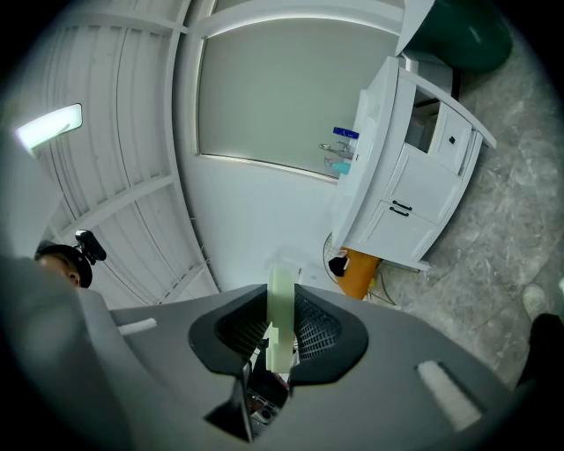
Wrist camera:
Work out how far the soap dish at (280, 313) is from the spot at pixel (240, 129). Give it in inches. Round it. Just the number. 61
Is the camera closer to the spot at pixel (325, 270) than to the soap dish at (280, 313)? No
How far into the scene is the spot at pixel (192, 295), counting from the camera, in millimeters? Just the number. 2442
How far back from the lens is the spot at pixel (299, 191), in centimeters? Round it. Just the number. 119
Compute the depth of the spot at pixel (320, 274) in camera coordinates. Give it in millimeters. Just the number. 1512
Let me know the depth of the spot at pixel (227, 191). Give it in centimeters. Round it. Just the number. 145
